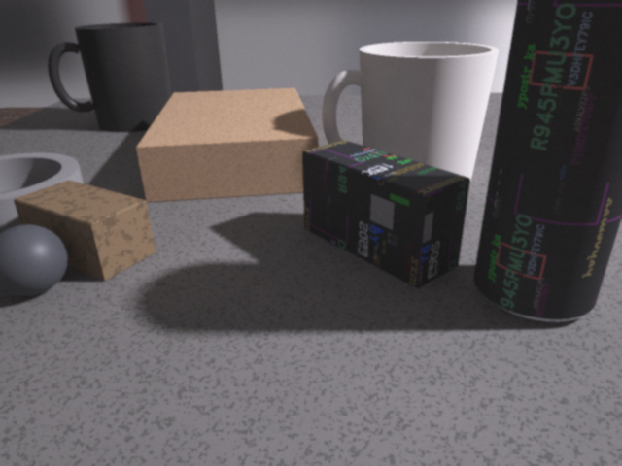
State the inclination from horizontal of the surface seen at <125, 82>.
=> 89°
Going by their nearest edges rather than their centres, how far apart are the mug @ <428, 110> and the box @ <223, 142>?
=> 6 mm
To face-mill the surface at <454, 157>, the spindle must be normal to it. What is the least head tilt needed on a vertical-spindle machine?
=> 86°
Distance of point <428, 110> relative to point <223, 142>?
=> 136 mm
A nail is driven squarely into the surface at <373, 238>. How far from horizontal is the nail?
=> 0°
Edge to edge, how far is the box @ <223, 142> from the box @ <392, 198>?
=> 42 mm
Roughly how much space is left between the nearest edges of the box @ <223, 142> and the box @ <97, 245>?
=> 48 mm
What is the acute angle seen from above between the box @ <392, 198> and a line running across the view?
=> 50°
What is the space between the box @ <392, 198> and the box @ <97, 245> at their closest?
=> 87 mm
